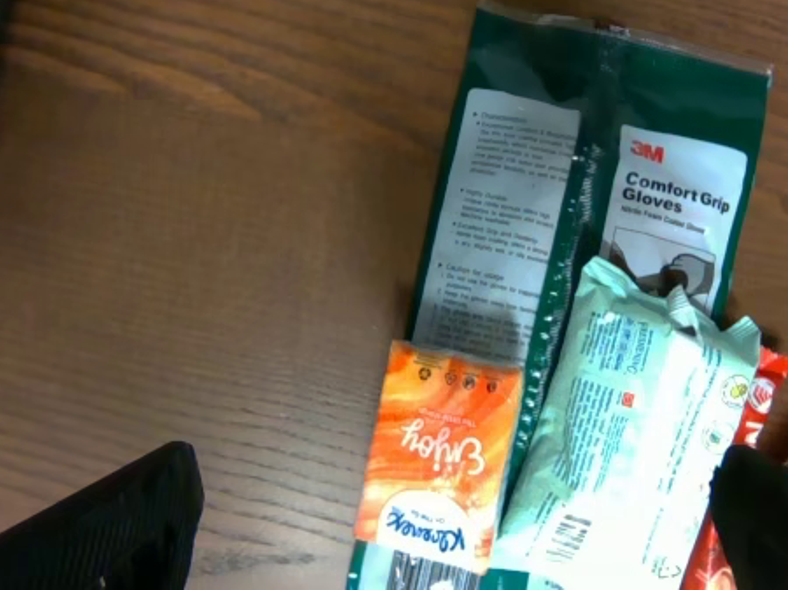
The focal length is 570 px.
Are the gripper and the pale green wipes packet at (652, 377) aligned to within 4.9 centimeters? no
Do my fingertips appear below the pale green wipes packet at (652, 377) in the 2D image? yes
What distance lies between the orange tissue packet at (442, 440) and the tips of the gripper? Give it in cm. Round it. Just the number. 11
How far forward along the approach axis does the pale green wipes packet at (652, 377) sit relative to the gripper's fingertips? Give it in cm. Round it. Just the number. 10
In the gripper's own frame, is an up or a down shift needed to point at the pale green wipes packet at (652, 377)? down
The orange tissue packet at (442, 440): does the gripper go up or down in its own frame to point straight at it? down
